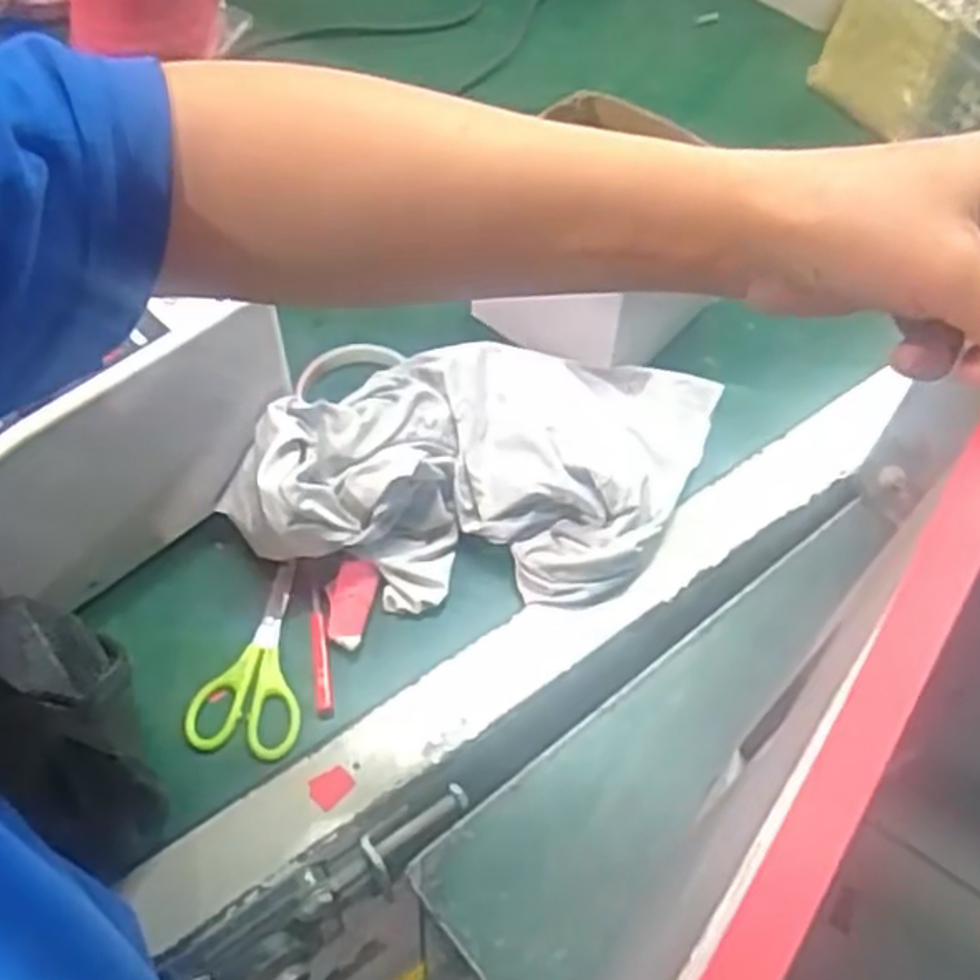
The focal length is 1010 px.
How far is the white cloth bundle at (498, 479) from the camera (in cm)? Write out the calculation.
Edge pixels: (250, 447), (673, 514)
Actual size ≈ 26.1 cm
Apparent size = sqrt((673 - 250)^2 + (514 - 447)^2) = 428 px
Depth = focal length * actual size / apparent size = 1010 * 26.1 / 428 = 61.6 cm
